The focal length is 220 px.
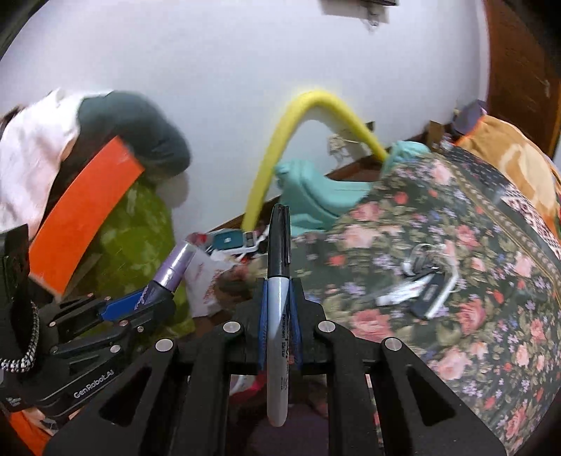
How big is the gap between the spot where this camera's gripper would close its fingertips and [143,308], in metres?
0.099

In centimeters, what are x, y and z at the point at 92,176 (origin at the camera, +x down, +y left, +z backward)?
(-8.8, 28.9, -24.6)

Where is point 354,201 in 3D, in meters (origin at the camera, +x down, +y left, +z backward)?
(-0.110, -0.290, -0.734)

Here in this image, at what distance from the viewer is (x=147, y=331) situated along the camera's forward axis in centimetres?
12.5

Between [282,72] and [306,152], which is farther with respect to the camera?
[306,152]

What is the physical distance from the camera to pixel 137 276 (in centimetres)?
37.8

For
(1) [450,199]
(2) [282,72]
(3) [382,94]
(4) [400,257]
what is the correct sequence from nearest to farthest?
(4) [400,257] < (1) [450,199] < (2) [282,72] < (3) [382,94]

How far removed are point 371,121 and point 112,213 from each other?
116.2 cm

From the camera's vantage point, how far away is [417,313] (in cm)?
21.9

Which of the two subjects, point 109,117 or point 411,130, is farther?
point 411,130

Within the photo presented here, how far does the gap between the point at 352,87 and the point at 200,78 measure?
2.152 ft

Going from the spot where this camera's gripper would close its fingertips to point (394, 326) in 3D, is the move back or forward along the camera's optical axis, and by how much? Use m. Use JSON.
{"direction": "forward", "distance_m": 0.089}

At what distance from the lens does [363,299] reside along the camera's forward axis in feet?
0.854

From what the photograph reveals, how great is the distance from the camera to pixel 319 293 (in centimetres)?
28.0

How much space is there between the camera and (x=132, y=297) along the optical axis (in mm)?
149

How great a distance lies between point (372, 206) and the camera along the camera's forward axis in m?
0.362

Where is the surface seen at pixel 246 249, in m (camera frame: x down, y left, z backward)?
(0.071, 0.112, -0.879)

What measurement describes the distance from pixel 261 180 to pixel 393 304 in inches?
29.01

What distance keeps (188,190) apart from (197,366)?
2.739 feet

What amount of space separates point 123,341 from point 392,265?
31.4 centimetres

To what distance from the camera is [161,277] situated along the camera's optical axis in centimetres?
15.5

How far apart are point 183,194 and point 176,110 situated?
1.102 feet

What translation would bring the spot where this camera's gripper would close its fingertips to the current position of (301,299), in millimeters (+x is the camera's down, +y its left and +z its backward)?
(-5, -12, 32)

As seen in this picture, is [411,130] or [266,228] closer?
[266,228]

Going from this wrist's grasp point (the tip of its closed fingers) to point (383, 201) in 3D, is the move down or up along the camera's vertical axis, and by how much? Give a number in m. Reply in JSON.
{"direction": "up", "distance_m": 0.092}

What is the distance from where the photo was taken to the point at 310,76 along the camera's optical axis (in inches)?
26.75

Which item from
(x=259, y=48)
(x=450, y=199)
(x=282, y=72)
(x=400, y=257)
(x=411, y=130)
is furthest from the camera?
(x=411, y=130)
